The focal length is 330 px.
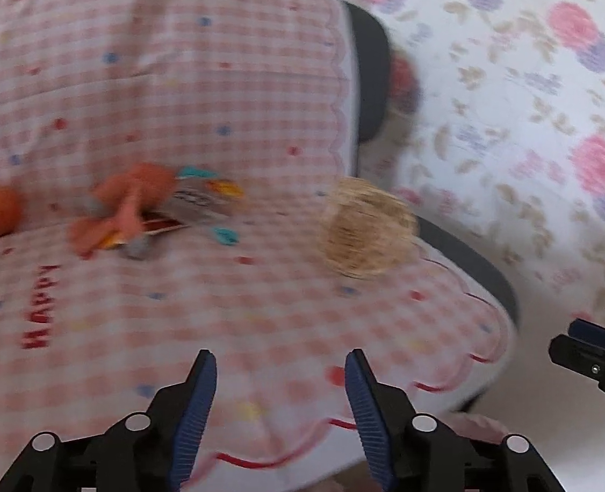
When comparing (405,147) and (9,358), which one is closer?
(9,358)

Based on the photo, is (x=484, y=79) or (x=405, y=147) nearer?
(x=484, y=79)

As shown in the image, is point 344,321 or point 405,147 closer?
point 344,321

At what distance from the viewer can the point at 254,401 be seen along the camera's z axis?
7.16 inches

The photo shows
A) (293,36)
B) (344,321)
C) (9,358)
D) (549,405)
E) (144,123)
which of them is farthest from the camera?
(549,405)

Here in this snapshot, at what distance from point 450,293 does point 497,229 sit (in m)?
0.368

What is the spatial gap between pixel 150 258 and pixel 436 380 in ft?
0.881

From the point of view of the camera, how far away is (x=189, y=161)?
0.425 metres

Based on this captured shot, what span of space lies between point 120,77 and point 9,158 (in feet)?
0.567

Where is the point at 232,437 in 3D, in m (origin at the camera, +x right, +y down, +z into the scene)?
(-0.039, 0.108, 0.163)

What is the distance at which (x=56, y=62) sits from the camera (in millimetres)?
264

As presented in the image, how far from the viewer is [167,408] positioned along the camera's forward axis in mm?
78

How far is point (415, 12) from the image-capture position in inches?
23.99

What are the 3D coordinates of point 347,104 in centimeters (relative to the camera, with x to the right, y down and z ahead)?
(7.5, -22.9, 50.0)

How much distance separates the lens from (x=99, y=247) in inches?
10.68

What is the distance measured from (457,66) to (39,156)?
0.760 m

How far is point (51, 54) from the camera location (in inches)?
10.11

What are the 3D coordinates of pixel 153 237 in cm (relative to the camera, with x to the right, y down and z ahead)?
(-14.9, -1.0, 31.0)

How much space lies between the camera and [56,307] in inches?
7.82

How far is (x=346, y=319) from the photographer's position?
0.267m

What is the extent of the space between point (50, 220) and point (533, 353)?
889 millimetres

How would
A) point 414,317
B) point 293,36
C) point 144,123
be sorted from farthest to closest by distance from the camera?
point 293,36, point 144,123, point 414,317

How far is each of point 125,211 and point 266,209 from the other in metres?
0.200
